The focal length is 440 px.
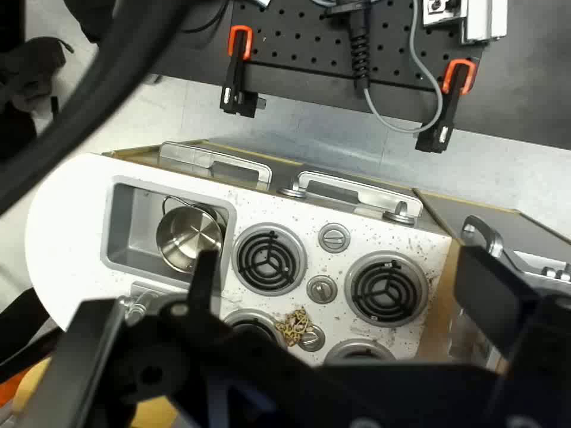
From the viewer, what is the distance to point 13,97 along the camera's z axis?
4.295 feet

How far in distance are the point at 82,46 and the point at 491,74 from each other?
1.303 m

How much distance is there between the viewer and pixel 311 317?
0.781 m

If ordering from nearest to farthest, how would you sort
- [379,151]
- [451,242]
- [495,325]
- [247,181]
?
[495,325]
[451,242]
[247,181]
[379,151]

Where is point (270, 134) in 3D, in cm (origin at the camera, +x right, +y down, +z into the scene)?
(-4.6, -24.5, 133.7)

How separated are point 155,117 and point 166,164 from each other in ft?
2.099

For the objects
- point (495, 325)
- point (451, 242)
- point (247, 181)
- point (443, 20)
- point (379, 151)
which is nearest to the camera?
point (495, 325)

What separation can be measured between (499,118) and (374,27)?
19.2 centimetres

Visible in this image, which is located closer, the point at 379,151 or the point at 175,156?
the point at 175,156

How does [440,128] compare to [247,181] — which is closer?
[440,128]

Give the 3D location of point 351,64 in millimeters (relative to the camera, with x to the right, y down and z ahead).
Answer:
(83, -189, 556)

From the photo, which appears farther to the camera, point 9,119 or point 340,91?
point 9,119

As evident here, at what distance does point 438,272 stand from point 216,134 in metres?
0.876

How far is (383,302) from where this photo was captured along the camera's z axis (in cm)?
74.8

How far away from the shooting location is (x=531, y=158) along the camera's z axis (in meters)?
1.211

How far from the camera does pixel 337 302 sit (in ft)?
2.514

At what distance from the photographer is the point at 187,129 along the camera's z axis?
139.1 centimetres

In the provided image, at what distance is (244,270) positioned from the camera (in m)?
0.785

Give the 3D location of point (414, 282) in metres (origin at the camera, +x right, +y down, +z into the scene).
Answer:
(0.213, 0.112, 0.729)

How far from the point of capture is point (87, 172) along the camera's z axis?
2.659ft

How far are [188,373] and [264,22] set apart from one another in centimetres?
55.1

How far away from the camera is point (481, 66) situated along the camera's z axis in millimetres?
543

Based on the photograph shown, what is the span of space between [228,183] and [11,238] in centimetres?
124.1
